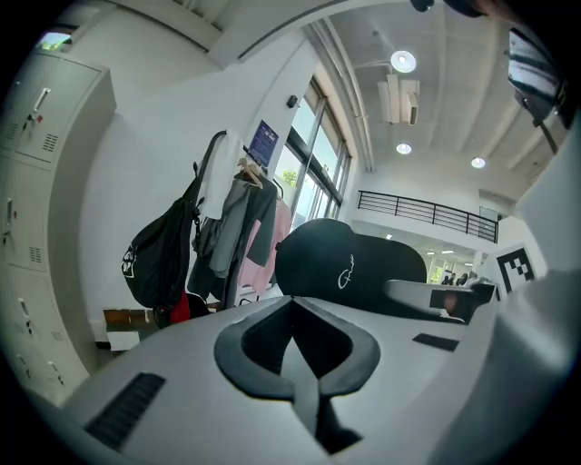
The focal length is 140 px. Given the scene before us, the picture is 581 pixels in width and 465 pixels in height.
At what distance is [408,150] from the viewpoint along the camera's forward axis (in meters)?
3.479

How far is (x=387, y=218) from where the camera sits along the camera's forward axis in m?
4.711

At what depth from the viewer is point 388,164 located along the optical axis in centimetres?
479.8

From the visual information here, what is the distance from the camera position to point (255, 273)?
131.4 cm

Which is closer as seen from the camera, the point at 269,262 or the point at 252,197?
the point at 252,197

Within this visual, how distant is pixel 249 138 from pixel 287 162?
112.6cm

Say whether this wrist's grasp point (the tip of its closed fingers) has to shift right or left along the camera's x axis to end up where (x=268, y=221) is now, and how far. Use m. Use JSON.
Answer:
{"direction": "left", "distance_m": 0.135}

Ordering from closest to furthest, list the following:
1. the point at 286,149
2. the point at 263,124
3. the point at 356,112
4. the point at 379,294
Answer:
the point at 379,294, the point at 263,124, the point at 286,149, the point at 356,112

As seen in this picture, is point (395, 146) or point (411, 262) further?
point (395, 146)

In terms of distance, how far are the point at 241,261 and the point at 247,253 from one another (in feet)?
0.250

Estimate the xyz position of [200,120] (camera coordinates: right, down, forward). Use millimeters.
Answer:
(-725, -890, 813)

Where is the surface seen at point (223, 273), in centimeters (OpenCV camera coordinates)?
(-37.1, 24.4, 70.8)

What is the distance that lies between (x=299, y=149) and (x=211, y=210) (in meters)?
2.153

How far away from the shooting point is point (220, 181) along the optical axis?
60.8cm

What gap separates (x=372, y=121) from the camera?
3424mm

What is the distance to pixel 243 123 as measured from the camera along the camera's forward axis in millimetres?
1108

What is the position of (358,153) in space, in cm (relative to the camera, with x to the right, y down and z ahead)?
(248.0, -282.9, 434.0)

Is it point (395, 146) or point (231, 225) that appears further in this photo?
point (395, 146)

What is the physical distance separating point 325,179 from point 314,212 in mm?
870

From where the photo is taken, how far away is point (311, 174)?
284.3cm

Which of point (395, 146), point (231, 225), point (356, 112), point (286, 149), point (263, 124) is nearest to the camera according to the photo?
point (231, 225)

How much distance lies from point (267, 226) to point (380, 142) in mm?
6284

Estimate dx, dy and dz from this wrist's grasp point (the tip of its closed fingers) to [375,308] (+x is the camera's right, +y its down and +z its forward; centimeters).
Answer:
(10.8, 5.3, 4.6)

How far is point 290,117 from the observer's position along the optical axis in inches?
59.79

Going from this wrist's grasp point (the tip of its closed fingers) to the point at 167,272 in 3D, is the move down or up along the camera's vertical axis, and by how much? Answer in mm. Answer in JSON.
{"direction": "down", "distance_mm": 109}

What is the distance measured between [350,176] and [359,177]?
0.992 m

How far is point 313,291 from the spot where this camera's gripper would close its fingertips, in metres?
0.087
